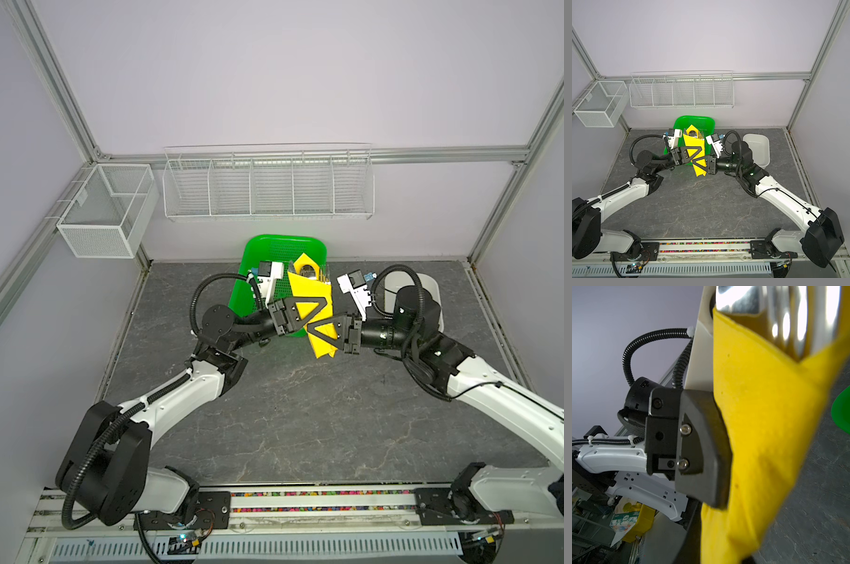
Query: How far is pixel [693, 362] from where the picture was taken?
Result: 11.7 cm
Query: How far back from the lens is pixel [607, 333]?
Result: 52.4 cm
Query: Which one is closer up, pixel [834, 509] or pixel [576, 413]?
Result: Pixel [834, 509]
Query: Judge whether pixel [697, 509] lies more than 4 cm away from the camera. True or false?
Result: True
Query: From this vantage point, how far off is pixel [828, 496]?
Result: 33.6 cm
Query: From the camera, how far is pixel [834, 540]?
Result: 29.2 cm
